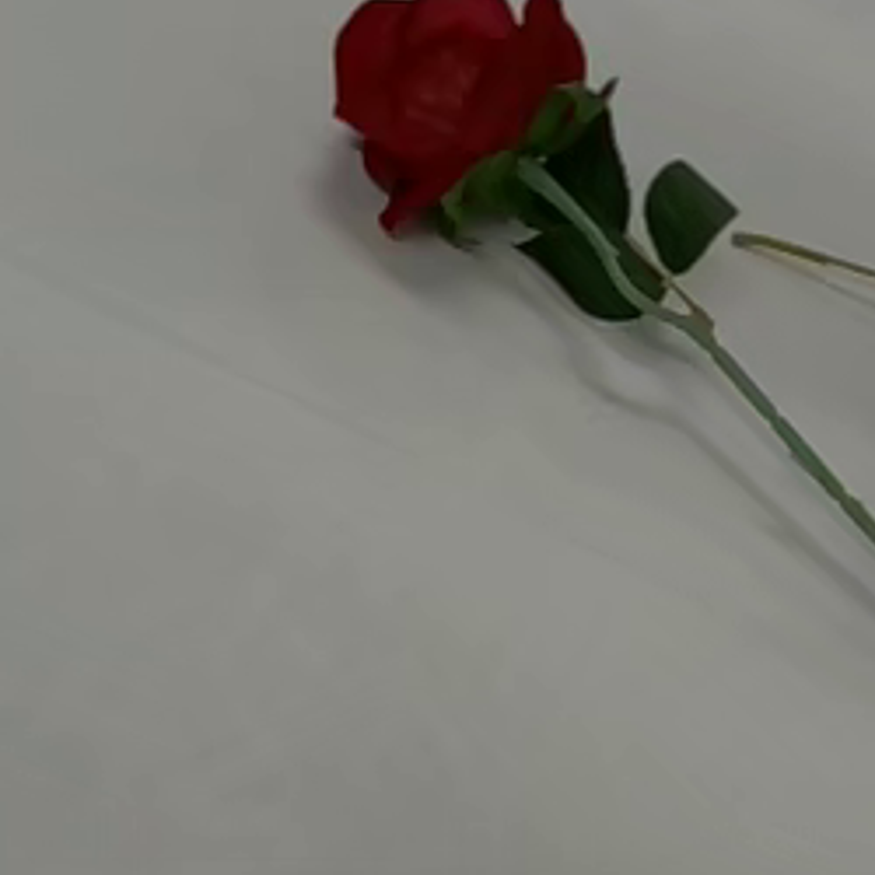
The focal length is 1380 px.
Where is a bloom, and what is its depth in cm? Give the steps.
Pixel: (432, 89)
Opposite edges: (356, 129), (566, 24)
Size in pixels = sqrt((566 - 356)^2 + (129 - 24)^2) = 235 px
Real size: about 7.5 cm
Distance from the camera = focal length * real size / size in pixels = 1380 * 7.5 / 235 = 44.0 cm
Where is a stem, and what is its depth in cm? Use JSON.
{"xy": [540, 183], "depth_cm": 44.8}
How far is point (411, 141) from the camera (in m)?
0.433
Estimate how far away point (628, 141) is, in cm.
52.4
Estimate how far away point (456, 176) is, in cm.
43.5
